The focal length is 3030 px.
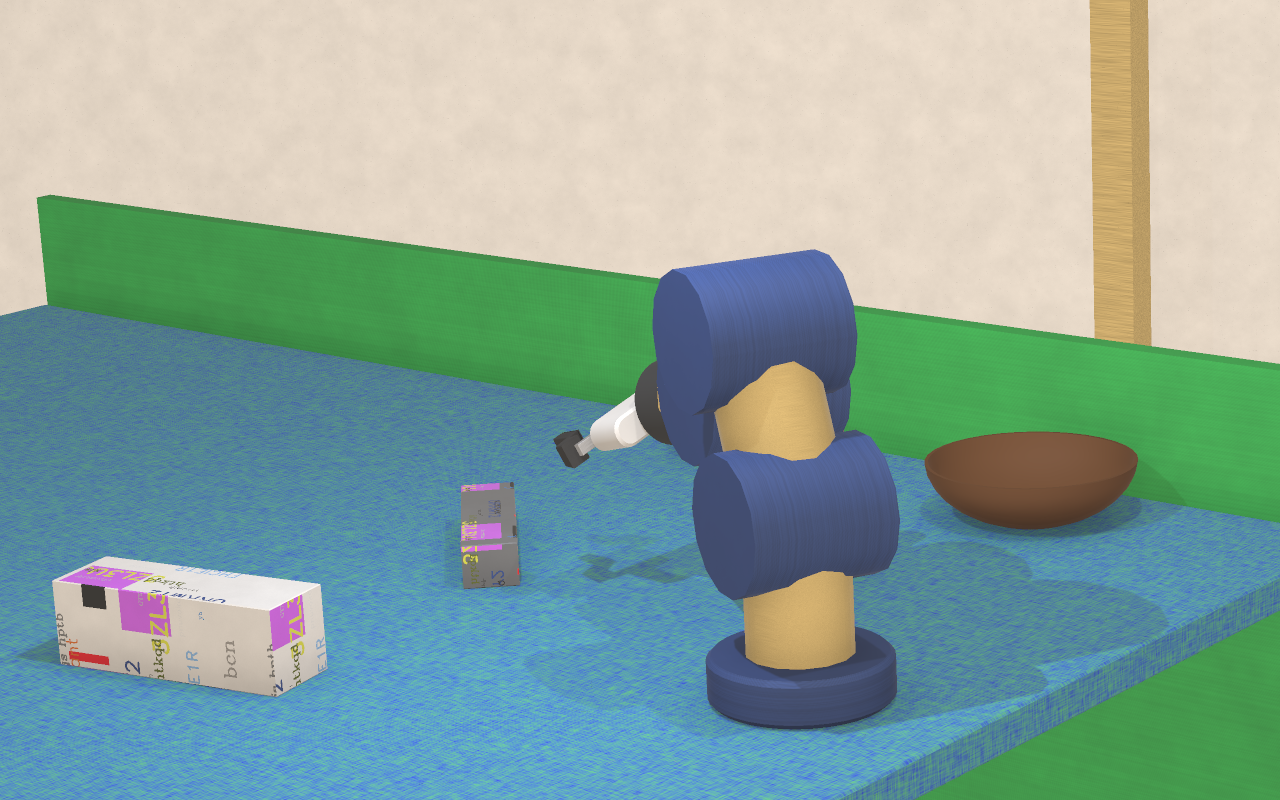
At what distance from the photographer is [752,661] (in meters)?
2.126

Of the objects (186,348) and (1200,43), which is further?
(1200,43)

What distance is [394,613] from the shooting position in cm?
238.4

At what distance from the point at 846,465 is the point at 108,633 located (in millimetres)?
587

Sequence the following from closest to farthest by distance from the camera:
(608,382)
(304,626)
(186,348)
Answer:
(304,626)
(608,382)
(186,348)

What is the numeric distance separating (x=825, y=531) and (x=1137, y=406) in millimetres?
595

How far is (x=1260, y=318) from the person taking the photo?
15.887 feet

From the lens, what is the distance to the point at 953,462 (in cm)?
259.6

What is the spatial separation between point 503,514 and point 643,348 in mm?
487

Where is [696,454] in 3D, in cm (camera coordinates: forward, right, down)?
(222.9, 4.2, 4.0)

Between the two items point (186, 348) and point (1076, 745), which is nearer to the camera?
point (1076, 745)

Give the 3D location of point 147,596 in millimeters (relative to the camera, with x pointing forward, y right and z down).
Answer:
(2246, -365, 146)

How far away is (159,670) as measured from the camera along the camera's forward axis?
7.407 feet

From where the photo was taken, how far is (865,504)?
6.833 feet

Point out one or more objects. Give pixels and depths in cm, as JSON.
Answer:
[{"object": "bowl", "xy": [1031, 470], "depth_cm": 261.3}]

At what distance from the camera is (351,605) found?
7.905ft

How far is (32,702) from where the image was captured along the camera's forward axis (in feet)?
7.301

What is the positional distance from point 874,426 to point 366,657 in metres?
0.673
